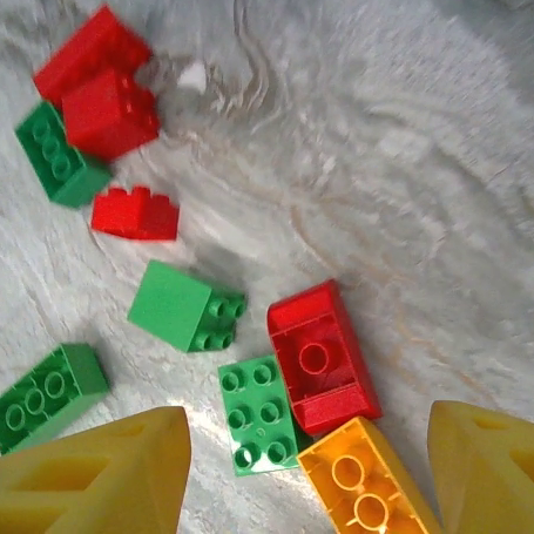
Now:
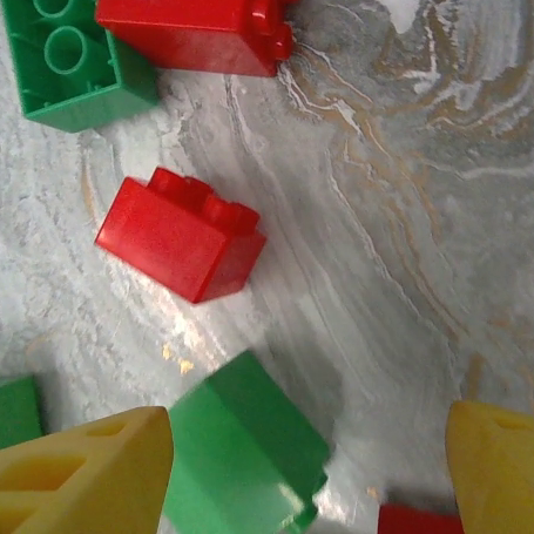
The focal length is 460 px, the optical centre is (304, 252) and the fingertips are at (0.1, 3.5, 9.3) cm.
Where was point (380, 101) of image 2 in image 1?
[205, 123]
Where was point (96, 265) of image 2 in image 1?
[106, 271]
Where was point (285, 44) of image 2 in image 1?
[153, 119]
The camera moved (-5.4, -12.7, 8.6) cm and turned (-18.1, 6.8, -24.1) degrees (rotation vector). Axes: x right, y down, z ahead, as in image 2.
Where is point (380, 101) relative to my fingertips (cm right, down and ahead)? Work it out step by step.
In image 1: (205, 123)
Lens distortion: small
With the camera's turn undone = (205, 123) rotated by (18.1, -6.8, 24.1) degrees = (234, -109)
Shift in y = -109 - 101 = -210 px
Pixels from centre = -109 - 252 = -361 px
Depth = (focal length * move down - pixels from centre * move ahead) / shift = (460 * (-12.7) - (-361) * 8.6) / (-210) = (-5842 - (-3104.6)) / (-210) = -2737.4 / (-210) = 13.0 cm
Right of the camera = (x - centre x) * depth / focal length = (380 - 304) * 13.0 / 460 = 2.1 cm
Down from the camera = (y - centre y) * depth / focal length = (101 - 252) * 13.0 / 460 = -4.3 cm
Offset = (right, down, depth) - fingertips = (2.1, -4.3, 13.0) - (0.1, 3.5, 9.3) = (2.0, -7.8, 3.7) cm
Between the fingers? no
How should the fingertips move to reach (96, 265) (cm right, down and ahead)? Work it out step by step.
In image 1: (106, 271)
Lens distortion: small
With the camera's turn undone = (106, 271) rotated by (18.1, -6.8, 24.1) degrees = (66, 15)
Shift in y = 15 - 265 = -250 px
Pixels from centre = 15 - 252 = -237 px
Depth = (focal length * move down - pixels from centre * move ahead) / shift = (460 * (-12.7) - (-237) * 8.6) / (-250) = (-5842 - (-2038.2)) / (-250) = -3803.8 / (-250) = 15.2 cm
Right of the camera = (x - centre x) * depth / focal length = (96 - 304) * 15.2 / 460 = -6.9 cm
Down from the camera = (y - centre y) * depth / focal length = (265 - 252) * 15.2 / 460 = 0.4 cm
Offset = (right, down, depth) - fingertips = (-6.9, 0.4, 15.2) - (0.1, 3.5, 9.3) = (-7.0, -3.1, 5.9) cm
Between the fingers? no
